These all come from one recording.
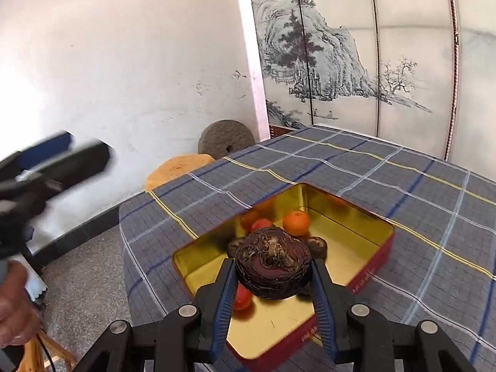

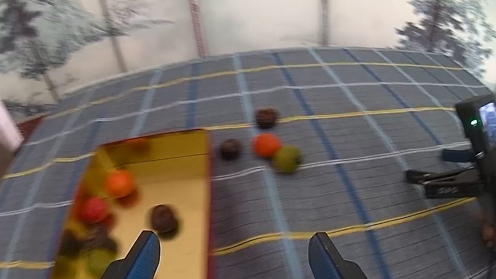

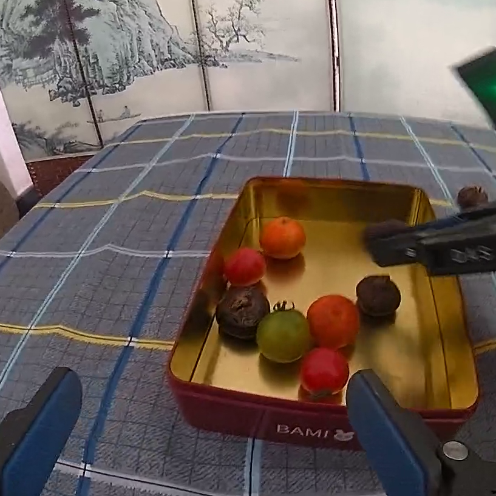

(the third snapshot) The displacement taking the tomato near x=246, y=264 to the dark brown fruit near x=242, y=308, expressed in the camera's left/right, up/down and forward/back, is 0.006 metres left, 0.031 metres down and 0.036 metres back.
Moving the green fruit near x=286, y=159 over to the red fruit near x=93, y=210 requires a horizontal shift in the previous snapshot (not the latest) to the left.
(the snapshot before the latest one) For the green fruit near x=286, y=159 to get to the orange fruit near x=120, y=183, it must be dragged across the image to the left.
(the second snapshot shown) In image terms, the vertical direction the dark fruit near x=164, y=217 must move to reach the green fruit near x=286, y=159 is up.
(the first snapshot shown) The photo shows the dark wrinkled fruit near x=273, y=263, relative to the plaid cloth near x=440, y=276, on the left.
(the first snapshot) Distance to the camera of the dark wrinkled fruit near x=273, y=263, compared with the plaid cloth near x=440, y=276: closer.
